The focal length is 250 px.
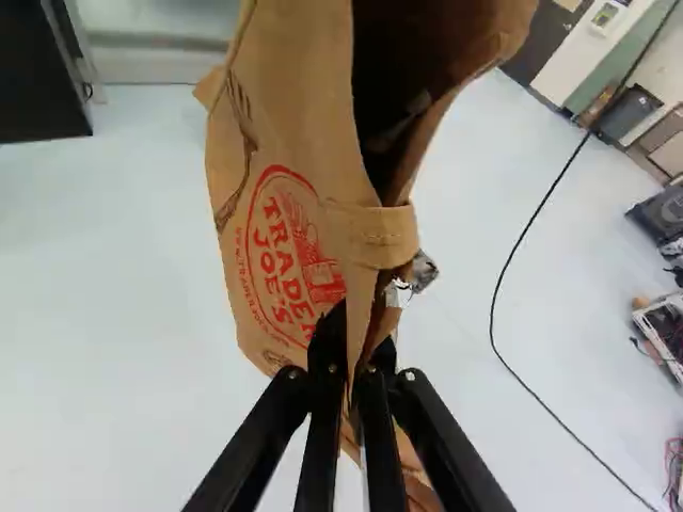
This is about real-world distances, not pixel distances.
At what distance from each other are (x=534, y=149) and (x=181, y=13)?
3715 mm

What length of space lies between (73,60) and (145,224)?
1032 mm

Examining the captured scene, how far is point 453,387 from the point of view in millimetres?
1069

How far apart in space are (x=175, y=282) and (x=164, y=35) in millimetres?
1537

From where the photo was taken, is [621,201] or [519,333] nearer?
[519,333]

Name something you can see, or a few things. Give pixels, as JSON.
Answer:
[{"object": "folded paper band", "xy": [374, 235]}]

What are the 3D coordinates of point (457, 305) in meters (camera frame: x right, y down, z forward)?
(0.551, 0.201, 1.333)

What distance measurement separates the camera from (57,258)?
88.9 centimetres

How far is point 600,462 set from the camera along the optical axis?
1057 mm

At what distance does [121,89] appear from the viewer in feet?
4.89

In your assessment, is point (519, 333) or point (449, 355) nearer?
point (449, 355)

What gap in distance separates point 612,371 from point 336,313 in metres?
2.00

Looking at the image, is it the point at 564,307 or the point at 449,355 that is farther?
the point at 564,307

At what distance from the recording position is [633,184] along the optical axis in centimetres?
382.9

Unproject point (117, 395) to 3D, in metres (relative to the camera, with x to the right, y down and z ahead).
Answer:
(-0.689, 0.378, 0.740)

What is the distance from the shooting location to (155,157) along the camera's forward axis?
128.1 centimetres

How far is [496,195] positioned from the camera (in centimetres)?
215.3

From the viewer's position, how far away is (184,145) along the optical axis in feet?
4.56
